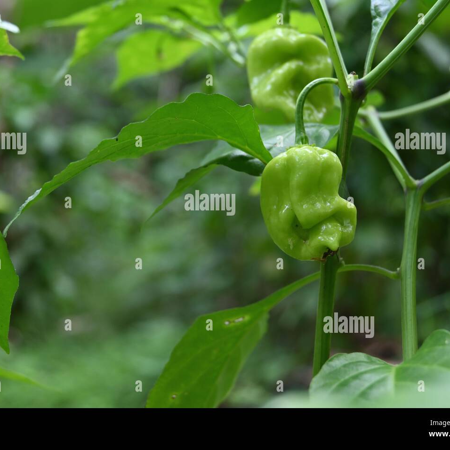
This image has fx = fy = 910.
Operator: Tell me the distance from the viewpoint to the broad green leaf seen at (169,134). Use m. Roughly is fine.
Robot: 0.41 metres.
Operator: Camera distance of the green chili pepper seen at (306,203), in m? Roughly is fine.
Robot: 0.40 metres.
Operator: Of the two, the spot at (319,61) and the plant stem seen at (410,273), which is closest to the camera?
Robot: The plant stem seen at (410,273).
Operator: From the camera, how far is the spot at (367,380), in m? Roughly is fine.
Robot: 0.36 metres.
